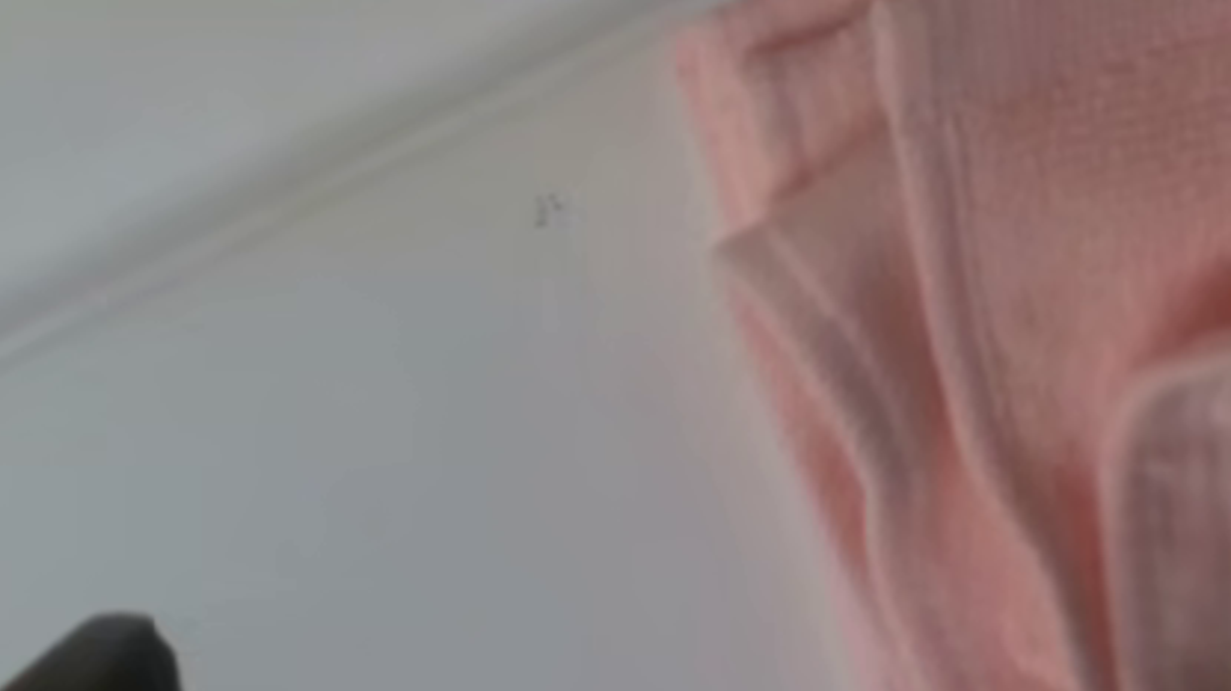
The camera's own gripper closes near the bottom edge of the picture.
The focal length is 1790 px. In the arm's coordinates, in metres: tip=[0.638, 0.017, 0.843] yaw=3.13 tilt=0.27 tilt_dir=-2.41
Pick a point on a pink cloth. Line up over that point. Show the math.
Pink cloth: pixel (1101, 161)
Going straight down, the gripper lands at: (546, 286)
Error right in the picture: about 0.065 m
Error up in the picture: about 0.017 m
Picture right, in the arm's axes = (cos(yaw), sin(yaw)) = (cos(3.13), sin(3.13)) = (-1.000, 0.012)
Picture up, in the arm's axes = (-sin(yaw), cos(yaw)) = (-0.012, -1.000)
Move = error right * picture right + error up * picture up = 0.065 * (-1.000, 0.012) + 0.017 * (-0.012, -1.000) = (-0.065, -0.016) m
New position = tip + move = (0.638, 0.017) + (-0.065, -0.016) = (0.573, 0.001) m
Length of the move = sqrt((-0.065)^2 + (-0.016)^2) = 0.067 m
Lined up before moving (within 0.02 m)? 0.067 >= 0.02, so no
